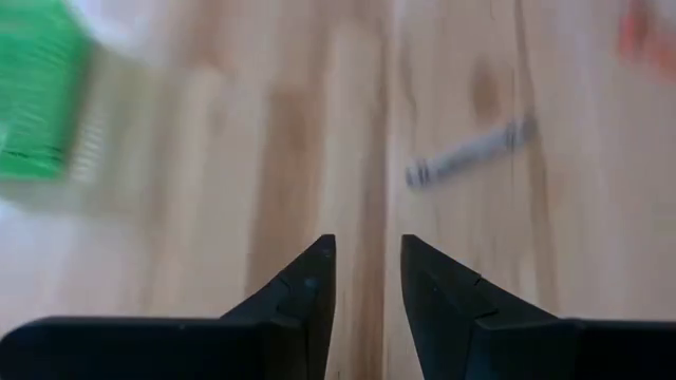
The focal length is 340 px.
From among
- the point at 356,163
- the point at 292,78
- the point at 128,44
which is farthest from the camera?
the point at 128,44

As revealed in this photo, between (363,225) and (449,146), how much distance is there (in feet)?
0.256

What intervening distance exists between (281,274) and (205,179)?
0.187 metres

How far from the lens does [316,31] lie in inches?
10.41

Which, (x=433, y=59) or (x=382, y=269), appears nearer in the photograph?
(x=382, y=269)

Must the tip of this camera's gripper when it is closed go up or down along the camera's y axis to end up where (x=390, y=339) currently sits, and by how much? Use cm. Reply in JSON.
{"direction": "down", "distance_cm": 6.7}

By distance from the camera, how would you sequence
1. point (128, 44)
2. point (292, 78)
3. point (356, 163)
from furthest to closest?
point (128, 44) > point (292, 78) > point (356, 163)

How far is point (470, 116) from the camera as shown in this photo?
232mm

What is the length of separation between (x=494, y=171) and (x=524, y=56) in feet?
0.295

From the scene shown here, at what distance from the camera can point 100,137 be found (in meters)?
0.260

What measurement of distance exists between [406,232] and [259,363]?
0.188m

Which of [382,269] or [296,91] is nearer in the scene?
[382,269]

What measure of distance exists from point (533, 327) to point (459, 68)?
9.17 inches

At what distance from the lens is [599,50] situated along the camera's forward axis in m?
0.234

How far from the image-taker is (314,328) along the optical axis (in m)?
0.063

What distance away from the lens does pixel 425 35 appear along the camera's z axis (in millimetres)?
253

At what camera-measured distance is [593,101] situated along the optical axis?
225 mm

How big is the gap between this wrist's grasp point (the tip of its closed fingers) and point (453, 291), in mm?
43

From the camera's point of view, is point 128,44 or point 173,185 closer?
point 173,185

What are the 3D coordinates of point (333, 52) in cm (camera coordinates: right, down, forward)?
(-0.5, -10.6, 25.8)

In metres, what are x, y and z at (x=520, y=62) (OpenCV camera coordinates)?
(0.127, -0.091, 0.238)

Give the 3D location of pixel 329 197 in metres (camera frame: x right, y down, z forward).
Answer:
(-0.007, 0.003, 0.228)

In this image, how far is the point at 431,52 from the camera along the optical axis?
0.249 meters

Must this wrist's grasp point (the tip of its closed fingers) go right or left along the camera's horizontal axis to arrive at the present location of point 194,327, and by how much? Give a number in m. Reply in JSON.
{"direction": "left", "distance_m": 0.025}

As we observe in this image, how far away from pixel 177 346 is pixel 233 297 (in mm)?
197

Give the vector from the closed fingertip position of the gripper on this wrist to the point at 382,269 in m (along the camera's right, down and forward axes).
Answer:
(0.016, 0.029, 0.103)

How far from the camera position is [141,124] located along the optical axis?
0.852 feet
